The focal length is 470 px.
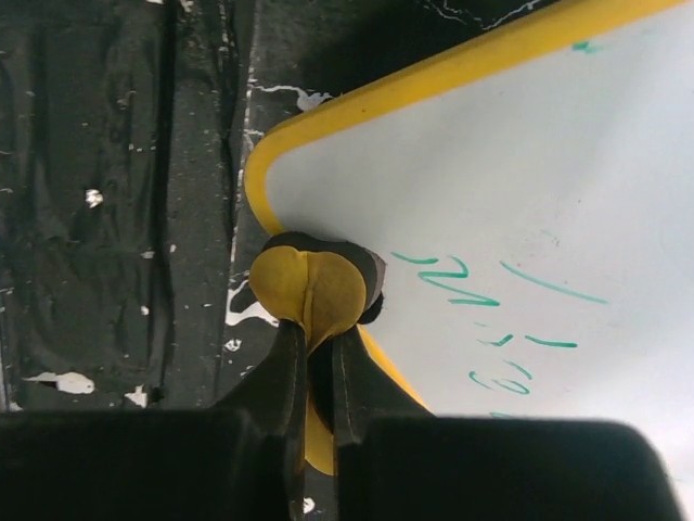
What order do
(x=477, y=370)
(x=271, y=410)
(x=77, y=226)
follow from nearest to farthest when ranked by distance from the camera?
(x=271, y=410)
(x=77, y=226)
(x=477, y=370)

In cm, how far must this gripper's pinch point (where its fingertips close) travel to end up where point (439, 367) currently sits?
10.3

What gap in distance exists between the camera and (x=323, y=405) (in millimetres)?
118

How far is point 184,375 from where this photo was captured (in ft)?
0.713

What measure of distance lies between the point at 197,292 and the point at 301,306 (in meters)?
0.096

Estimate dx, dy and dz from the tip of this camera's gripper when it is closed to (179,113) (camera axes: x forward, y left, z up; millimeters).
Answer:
(25, 49, 74)

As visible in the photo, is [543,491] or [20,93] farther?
[20,93]

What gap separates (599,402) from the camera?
25.3 centimetres

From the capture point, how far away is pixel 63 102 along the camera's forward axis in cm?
16.6

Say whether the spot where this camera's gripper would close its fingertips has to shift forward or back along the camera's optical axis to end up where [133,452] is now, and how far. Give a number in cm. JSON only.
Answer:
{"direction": "back", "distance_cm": 11.7}

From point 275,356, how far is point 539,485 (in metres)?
0.081

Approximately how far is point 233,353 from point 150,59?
4.91 inches

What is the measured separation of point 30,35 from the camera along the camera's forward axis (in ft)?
0.513

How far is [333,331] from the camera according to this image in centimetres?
12.2

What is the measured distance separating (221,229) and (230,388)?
0.077 metres

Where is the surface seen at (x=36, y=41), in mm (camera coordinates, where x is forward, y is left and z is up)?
(157, 107, 76)

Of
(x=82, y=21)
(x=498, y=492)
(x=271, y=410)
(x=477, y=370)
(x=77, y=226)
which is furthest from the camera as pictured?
(x=477, y=370)

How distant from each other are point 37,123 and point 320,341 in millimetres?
137

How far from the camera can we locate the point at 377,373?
0.096m

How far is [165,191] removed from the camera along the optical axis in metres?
0.185

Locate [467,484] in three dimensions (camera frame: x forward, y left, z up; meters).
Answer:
(0.031, -0.008, -0.015)

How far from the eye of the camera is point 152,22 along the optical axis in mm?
161

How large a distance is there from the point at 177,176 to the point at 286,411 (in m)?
0.134

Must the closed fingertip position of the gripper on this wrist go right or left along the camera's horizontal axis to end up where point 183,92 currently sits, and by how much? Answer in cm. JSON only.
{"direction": "left", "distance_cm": 4.7}

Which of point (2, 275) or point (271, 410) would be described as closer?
point (271, 410)

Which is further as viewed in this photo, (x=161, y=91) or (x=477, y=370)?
(x=477, y=370)

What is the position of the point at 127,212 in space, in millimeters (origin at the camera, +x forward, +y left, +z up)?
(185, 88, 19)
